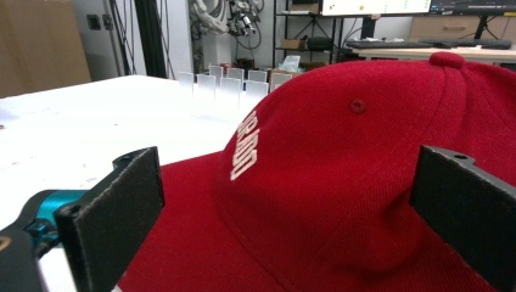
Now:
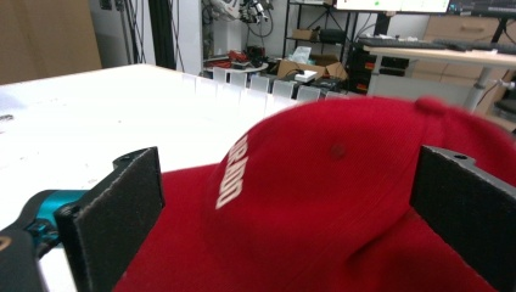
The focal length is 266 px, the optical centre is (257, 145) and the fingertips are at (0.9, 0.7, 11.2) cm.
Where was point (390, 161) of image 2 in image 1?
[414, 110]
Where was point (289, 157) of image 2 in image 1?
[305, 119]
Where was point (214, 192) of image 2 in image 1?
[227, 166]
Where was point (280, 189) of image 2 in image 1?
[299, 151]
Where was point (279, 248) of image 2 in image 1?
[306, 210]
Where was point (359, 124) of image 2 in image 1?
[377, 79]
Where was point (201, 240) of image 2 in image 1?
[216, 218]
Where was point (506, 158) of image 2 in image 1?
out of view
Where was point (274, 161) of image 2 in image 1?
[289, 125]
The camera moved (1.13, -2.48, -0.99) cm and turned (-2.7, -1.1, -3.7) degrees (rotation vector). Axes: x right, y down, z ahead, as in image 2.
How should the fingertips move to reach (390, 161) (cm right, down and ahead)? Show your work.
In image 1: (414, 110)
Lens distortion: small
With the camera's turn undone = (414, 110) rotated by (2.7, 1.1, 3.7) degrees = (424, 107)
Disparity in y = 107 - 161 = -54 px
Pixels from centre = 107 - 145 = -38 px
Depth = (focal length × move down - pixels from centre × move ahead) / disparity = (266 × (-2.48) - (-38) × (-0.99)) / (-54) = (-659.68 - 37.62) / (-54) = -697.3 / (-54) = 12.9 cm
Right of the camera = (x - centre x) × depth / focal length = (390 - 257) × 12.9 / 266 = 6.5 cm
Down from the camera = (y - centre y) × depth / focal length = (161 - 145) × 12.9 / 266 = 0.8 cm
Offset = (right, down, depth) - fingertips = (6.5, 0.8, 12.9) - (0.9, 0.7, 11.2) = (5.6, 0.1, 1.7) cm
Would closing now pinch that exact spot? no
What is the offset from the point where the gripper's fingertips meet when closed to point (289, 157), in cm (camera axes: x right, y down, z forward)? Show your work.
In image 1: (305, 119)
Lens distortion: small
With the camera's turn undone = (305, 119) rotated by (2.7, 1.1, 3.7) degrees = (313, 110)
Disparity in y = 110 - 157 = -47 px
Pixels from centre = 110 - 145 = -35 px
Depth = (focal length × move down - pixels from centre × move ahead) / disparity = (266 × (-2.48) - (-35) × (-0.99)) / (-47) = (-659.68 - 34.65) / (-47) = -694.33 / (-47) = 14.8 cm
Right of the camera = (x - centre x) × depth / focal length = (289 - 257) × 14.8 / 266 = 1.8 cm
Down from the camera = (y - centre y) × depth / focal length = (157 - 145) × 14.8 / 266 = 0.7 cm
Offset = (right, down, depth) - fingertips = (1.8, 0.7, 14.8) - (0.9, 0.7, 11.2) = (0.9, 0.0, 3.6) cm
Would closing now pinch that exact spot? no
